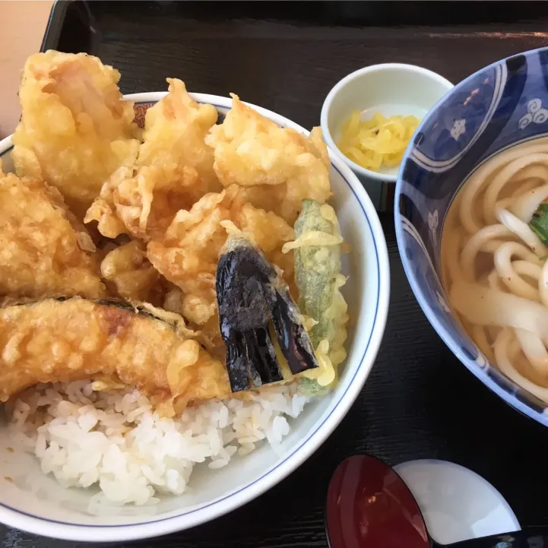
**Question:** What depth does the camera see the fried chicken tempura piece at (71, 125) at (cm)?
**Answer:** 27.5 cm.

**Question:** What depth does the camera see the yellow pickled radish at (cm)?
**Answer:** 39.2 cm.

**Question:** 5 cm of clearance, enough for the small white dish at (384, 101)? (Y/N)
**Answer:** N.

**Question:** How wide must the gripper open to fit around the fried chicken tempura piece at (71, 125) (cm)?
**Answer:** 4.6 cm.

